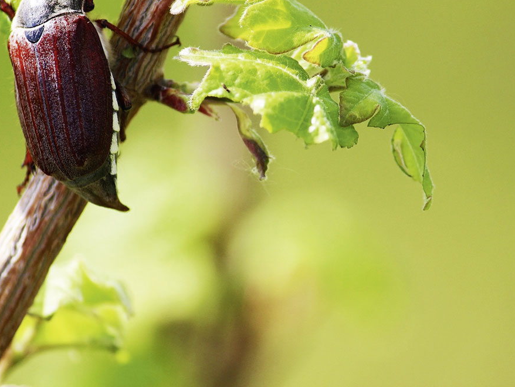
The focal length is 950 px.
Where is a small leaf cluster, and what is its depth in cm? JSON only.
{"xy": [300, 80], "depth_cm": 9.1}
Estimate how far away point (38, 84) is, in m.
0.116
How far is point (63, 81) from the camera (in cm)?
11.6
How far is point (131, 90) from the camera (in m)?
0.109
